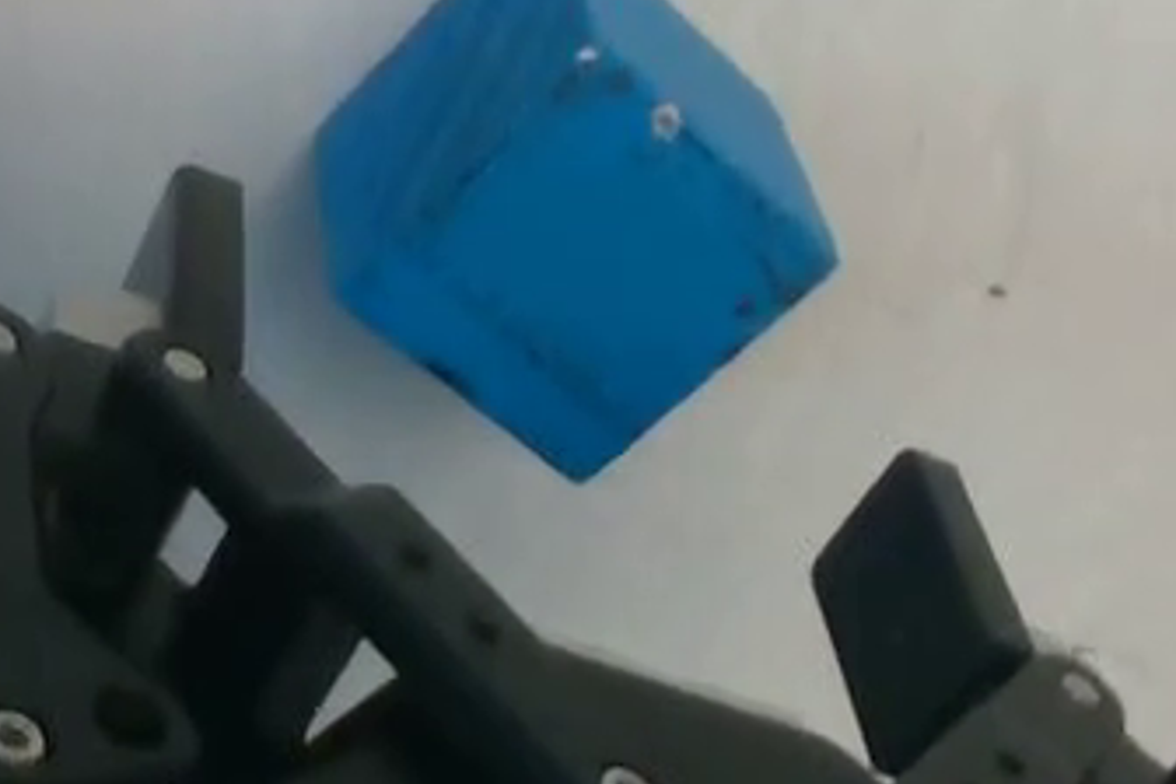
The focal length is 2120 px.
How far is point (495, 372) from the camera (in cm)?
29.1
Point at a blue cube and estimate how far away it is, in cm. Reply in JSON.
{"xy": [572, 211], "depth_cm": 27.4}
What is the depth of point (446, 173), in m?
0.275
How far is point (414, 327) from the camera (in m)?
0.286
